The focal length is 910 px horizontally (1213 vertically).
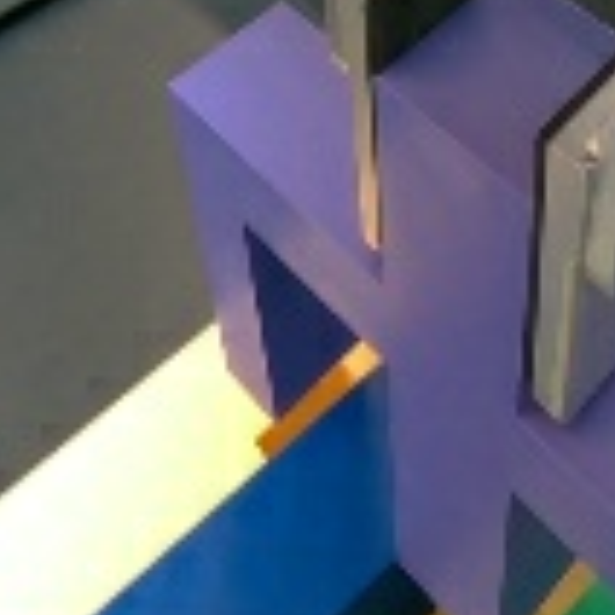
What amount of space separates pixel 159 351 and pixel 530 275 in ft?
0.801

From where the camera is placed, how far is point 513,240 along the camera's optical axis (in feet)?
0.413

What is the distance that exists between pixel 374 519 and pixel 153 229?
19.9cm

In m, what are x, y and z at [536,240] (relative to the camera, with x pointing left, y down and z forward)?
(-0.032, -0.007, 0.124)

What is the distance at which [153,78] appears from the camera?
435 mm

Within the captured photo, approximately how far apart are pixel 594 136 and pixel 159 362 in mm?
261

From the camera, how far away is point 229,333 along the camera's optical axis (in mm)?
231

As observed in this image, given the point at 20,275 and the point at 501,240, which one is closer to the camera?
the point at 501,240

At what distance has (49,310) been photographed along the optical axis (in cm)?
37.1

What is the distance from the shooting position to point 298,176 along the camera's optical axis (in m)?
0.178

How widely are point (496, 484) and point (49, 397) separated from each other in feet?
0.754

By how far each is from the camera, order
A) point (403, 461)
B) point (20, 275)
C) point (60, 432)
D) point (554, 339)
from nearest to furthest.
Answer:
point (554, 339) → point (403, 461) → point (60, 432) → point (20, 275)

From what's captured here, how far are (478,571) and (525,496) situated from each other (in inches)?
1.24

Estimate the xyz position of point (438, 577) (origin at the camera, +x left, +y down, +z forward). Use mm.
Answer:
(-28, 44, 194)

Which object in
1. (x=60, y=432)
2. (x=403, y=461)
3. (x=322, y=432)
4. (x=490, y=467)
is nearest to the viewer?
(x=490, y=467)

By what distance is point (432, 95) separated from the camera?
13.4cm

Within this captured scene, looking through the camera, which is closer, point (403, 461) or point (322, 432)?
point (403, 461)

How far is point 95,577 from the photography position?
247 mm

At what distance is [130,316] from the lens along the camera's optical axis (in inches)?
14.39

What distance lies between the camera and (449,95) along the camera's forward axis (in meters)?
0.133

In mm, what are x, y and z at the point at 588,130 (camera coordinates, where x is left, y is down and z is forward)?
(-35, -16, 110)

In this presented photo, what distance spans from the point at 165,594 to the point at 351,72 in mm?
111

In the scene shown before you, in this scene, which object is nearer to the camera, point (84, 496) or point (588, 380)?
point (588, 380)
